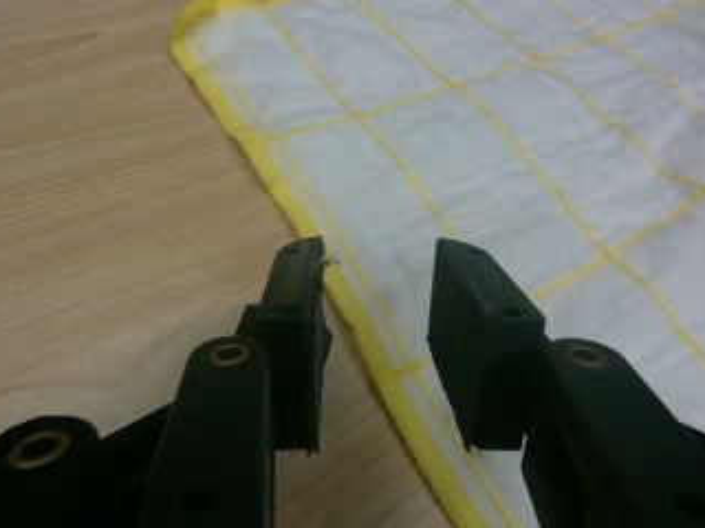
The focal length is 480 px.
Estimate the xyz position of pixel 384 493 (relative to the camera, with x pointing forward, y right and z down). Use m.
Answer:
(0.121, 0.008, 0.058)

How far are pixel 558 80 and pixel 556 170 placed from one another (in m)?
0.06

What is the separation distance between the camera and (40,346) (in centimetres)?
13.3

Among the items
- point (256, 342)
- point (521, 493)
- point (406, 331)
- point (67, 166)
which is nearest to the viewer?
point (256, 342)

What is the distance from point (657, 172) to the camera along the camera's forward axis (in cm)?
18.9

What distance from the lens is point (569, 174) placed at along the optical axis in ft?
0.61

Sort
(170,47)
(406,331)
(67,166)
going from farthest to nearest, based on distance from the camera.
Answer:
(170,47)
(67,166)
(406,331)

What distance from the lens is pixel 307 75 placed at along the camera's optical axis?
20.3 centimetres

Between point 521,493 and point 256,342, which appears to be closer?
point 256,342

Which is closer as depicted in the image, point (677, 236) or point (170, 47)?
point (677, 236)

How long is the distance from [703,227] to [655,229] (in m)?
0.02

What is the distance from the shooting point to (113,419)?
12.4 cm

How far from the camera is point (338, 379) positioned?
0.445ft

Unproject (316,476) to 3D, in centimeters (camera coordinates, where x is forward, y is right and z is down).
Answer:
(12.2, -0.9, 5.4)

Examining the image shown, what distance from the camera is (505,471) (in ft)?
0.41

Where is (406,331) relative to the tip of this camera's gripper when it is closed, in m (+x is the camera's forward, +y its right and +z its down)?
(0.032, 0.011, 0.013)

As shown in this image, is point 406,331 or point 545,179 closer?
point 406,331

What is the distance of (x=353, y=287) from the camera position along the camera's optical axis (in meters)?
0.15

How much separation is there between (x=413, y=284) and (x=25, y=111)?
0.16 meters

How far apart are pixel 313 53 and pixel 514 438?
186 mm

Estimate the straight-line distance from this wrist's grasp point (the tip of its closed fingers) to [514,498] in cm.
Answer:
6.4

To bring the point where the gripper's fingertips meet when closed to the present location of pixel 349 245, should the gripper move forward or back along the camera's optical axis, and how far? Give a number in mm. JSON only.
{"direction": "forward", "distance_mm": 46}

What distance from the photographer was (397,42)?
0.22 m

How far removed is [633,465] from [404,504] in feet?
0.26

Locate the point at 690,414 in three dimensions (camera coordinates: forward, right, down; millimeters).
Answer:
(139, 97, 43)

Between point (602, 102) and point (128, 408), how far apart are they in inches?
8.50

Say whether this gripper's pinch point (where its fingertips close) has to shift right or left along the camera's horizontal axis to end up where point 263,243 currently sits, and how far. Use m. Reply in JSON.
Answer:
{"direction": "left", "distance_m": 0.035}
